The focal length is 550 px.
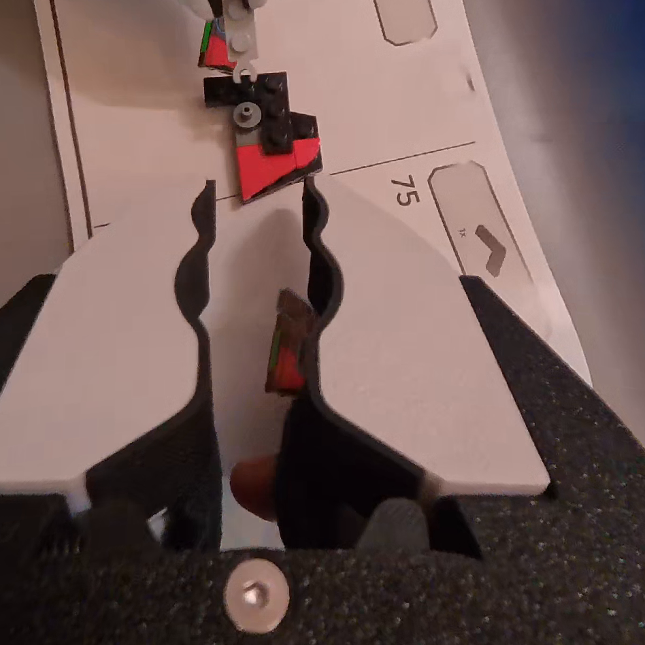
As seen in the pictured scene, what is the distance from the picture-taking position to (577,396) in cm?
8.0

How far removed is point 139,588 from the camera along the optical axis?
0.054 meters

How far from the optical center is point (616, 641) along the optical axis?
0.059 metres

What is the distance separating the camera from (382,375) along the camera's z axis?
0.261 ft

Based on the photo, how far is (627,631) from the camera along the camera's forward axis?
0.198ft

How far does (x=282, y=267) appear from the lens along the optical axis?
0.156m

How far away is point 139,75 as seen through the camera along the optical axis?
15.2cm
